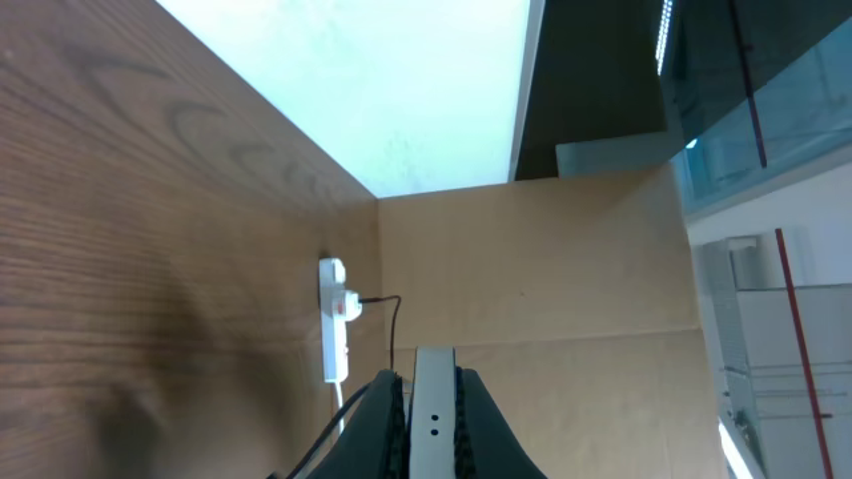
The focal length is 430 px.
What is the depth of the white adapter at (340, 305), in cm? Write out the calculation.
True size ≈ 20.7 cm
Opposite edges: (338, 259), (344, 380)
Size in pixels = sqrt((344 - 338)^2 + (380 - 259)^2) = 121 px
Distance from the camera = focal length * true size / size in pixels = 430 * 20.7 / 121 = 73.6 cm
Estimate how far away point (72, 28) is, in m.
0.312
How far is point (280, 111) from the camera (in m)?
0.644
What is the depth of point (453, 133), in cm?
77.6
